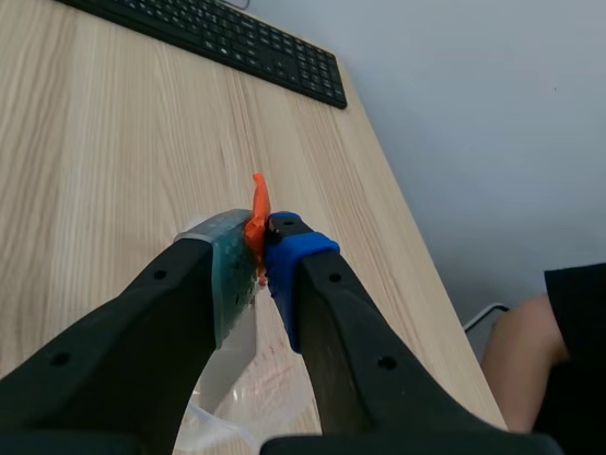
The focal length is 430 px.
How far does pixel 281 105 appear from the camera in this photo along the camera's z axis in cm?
53.5

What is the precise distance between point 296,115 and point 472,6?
1.030 ft

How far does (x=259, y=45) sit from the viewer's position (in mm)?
563

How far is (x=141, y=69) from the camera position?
1.419 feet

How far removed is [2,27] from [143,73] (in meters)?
0.122

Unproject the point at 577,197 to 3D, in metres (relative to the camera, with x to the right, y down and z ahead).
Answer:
(0.437, -0.048, 0.678)

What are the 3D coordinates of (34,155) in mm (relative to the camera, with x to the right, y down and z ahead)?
(-200, -53, 313)

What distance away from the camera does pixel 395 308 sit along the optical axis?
42.9 centimetres

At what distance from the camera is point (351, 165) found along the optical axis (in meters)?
0.538

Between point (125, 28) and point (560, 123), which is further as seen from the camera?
point (560, 123)

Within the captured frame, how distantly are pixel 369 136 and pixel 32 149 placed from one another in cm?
42.5

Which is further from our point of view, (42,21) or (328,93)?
(328,93)

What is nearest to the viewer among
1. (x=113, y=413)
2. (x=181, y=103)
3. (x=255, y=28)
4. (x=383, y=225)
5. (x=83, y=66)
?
(x=113, y=413)

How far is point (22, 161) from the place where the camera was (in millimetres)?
306

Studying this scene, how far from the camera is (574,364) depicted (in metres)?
0.532

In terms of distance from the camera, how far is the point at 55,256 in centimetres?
28.0

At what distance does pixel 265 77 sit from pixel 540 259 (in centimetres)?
57.1

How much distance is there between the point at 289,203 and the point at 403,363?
371 mm

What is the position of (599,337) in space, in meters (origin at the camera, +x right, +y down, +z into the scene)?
(0.358, 0.133, 0.515)

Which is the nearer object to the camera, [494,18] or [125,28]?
[125,28]

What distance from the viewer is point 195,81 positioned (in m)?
0.468

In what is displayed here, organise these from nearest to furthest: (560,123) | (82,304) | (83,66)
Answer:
(82,304), (83,66), (560,123)

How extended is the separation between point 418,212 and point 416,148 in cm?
12.7
